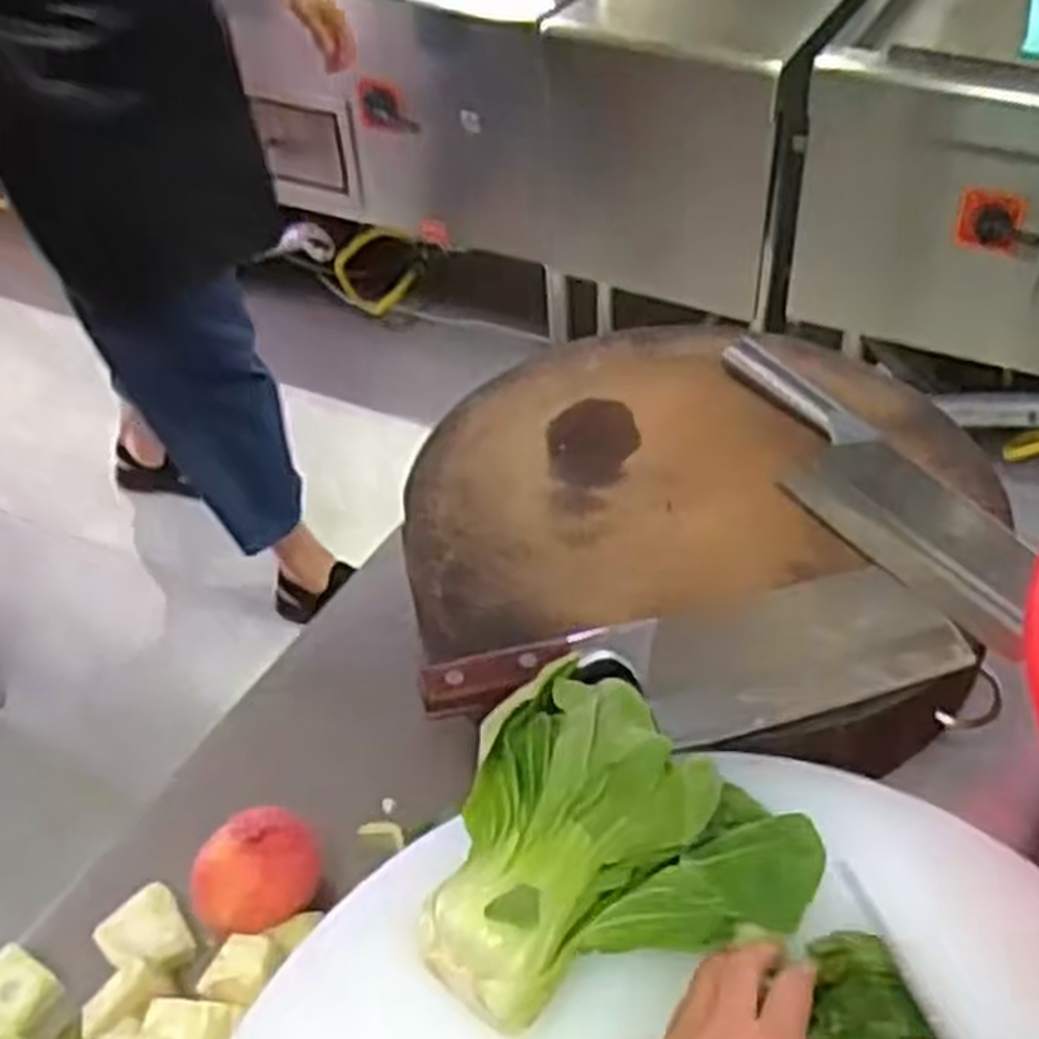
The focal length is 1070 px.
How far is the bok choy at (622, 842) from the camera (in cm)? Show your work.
Endpoints: (501, 702), (796, 931)
Physical size ≈ 18.2 cm
Size in the image = √((796 - 501)² + (931 - 702)²) = 373 px
Distance = focal length · physical size / size in the image = 1070 · 18.2 / 373 = 52.2 cm
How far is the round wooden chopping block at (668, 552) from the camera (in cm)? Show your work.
Endpoints: (404, 522), (1012, 522)
Physical size ≈ 42.6 cm
Size in the image = 1012 - 404 = 608 px
Distance = focal length · physical size / size in the image = 1070 · 42.6 / 608 = 75.0 cm
